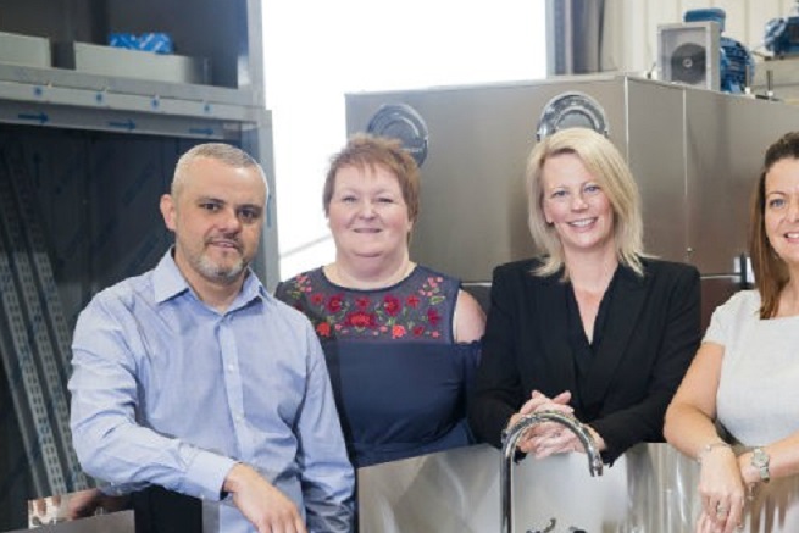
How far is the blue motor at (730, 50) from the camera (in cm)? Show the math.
Edge pixels: (698, 8), (744, 93)
True size ~ 27.7 cm
Apparent size = sqrt((744 - 698)**2 + (93 - 8)**2) = 97 px
Focal length ~ 1630 px
Distance = focal length * true size / apparent size = 1630 * 27.7 / 97 = 465.5 cm
